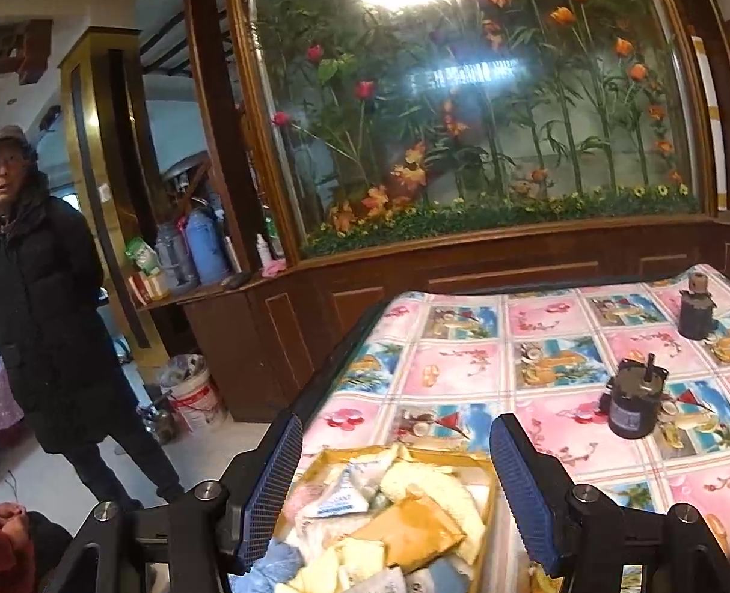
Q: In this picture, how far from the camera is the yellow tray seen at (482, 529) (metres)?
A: 0.209 m
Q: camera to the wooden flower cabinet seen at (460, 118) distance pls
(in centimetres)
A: 123.1 cm
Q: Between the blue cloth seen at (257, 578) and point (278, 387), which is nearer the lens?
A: The blue cloth seen at (257, 578)
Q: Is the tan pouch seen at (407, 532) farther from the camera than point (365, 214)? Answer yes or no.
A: No
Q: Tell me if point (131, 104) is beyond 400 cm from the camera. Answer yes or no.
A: No
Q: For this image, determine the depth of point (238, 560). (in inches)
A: 2.3 in
